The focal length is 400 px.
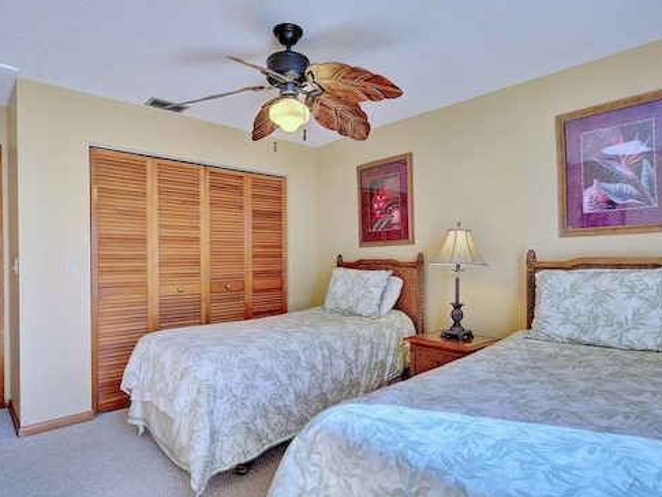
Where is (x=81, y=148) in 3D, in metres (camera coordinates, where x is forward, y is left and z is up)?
(3.06, 1.92, 0.77)

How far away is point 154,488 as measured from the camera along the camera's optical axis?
2.11 m

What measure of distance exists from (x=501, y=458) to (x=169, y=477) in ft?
6.51

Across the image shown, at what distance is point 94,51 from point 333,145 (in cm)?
243

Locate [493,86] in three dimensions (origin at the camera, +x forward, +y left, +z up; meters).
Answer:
(2.97, -1.21, 1.20)

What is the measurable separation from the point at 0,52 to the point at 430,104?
9.74 ft

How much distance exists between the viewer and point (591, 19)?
84.2 inches

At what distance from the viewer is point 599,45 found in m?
2.40

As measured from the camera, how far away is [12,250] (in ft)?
10.2

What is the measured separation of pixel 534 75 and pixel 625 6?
0.76 meters

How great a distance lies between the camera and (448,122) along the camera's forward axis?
333 cm

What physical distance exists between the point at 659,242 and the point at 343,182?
2733 millimetres

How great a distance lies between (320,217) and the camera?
4.56 metres

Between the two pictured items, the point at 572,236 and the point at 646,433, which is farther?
the point at 572,236

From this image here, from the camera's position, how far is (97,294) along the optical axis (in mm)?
3113

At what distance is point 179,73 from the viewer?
8.99ft

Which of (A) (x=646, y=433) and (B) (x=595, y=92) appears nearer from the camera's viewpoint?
(A) (x=646, y=433)

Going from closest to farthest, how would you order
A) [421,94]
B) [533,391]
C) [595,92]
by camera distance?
1. [533,391]
2. [595,92]
3. [421,94]

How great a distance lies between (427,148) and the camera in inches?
137

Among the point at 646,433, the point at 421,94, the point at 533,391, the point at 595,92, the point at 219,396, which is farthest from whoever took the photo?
the point at 421,94

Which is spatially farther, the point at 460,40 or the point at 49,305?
the point at 49,305

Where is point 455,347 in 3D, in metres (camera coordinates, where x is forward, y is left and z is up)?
(2.58, -0.81, -0.65)

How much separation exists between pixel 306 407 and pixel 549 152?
237 cm
